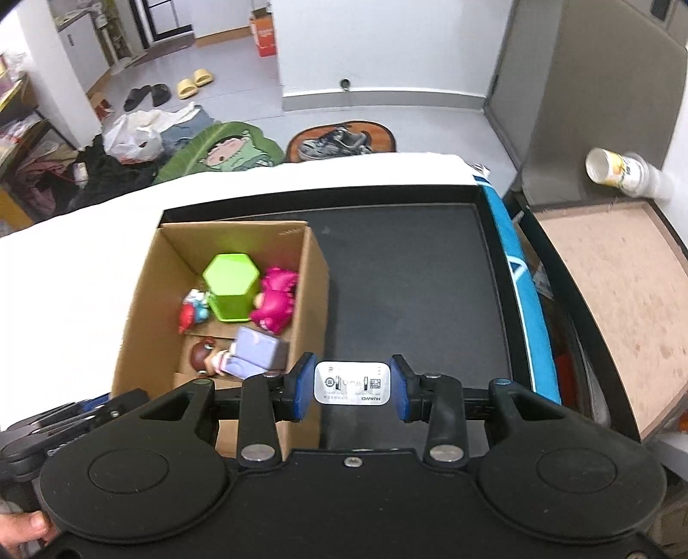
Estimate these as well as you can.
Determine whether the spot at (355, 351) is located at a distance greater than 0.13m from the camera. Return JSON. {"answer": true}
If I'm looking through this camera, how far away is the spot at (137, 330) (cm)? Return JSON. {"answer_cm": 23.8}
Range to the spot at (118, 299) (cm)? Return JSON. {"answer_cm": 34.7}
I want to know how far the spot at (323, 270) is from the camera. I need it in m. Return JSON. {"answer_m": 0.299}
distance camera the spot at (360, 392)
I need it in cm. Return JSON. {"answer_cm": 12.9}
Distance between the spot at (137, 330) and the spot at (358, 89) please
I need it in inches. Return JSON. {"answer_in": 51.8}
